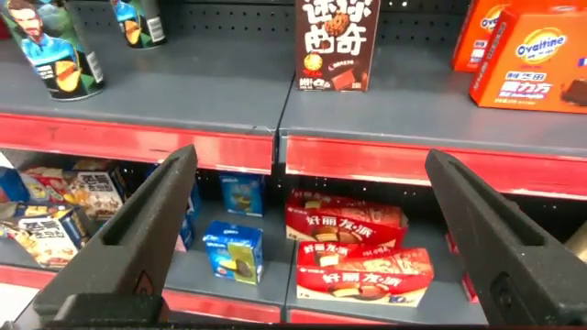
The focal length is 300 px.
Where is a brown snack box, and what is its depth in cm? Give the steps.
Pixel: (335, 23)
Edges: (296, 45), (373, 45)
Size in the image = 373 - 296 = 77 px
Physical size ≈ 8.4 cm
Distance from the camera = focal length · physical size / size in the image = 300 · 8.4 / 77 = 32.7 cm
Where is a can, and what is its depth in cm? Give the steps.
Pixel: (39, 19)
Edges: (27, 57), (81, 30)
Size in the image = √((81 - 27)² + (57 - 30)²) = 60 px
Physical size ≈ 6.1 cm
Distance from the camera = focal length · physical size / size in the image = 300 · 6.1 / 60 = 30.5 cm
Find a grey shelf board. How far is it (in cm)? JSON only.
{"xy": [445, 307], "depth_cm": 54.9}
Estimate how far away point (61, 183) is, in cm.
70.8
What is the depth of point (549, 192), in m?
0.283
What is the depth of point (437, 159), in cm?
11.4
